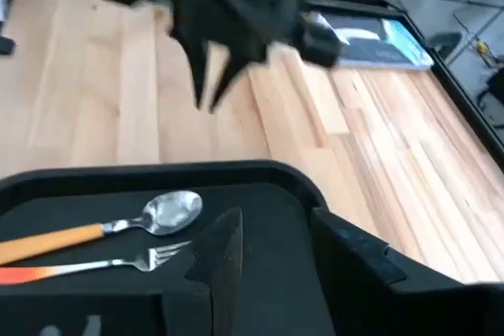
Operator: If I wanted my jaws lined up with the fork @ (8, 275), how far would I slide sideways in inches? Leave out the unit. Count right as positive.
Robot: -8.6
Operator: From the wrist cam's point of view, where is the handle @ (3, 253) relative to the gripper's aim, horizontally and vertically in inches? Leave out the unit. Positive means right and down.
Robot: [-8.9, 4.3]
Operator: For the spoon @ (171, 211), what's the left/right correction for the gripper in inches? Leave out the unit. Count right as positive.
Robot: -3.7
Operator: how much to nudge the hand left or right for the tray @ (50, 200)
Give it in inches. Leave out the unit. Use signs: + is right.
Robot: -8.3
Operator: Would a 3 in advance of the TCP along its approach vector fall short of the tray @ (50, 200)?
Robot: Yes
Operator: With 2.7 in more along my pointing direction, would I still be short of the fork @ (8, 275)?
Robot: Yes
Operator: To aim straight at the fork @ (8, 275), how far up or down in the end effector's frame should the gripper travel in inches? Leave out the unit. Use signs: + is down.
Robot: 4.9
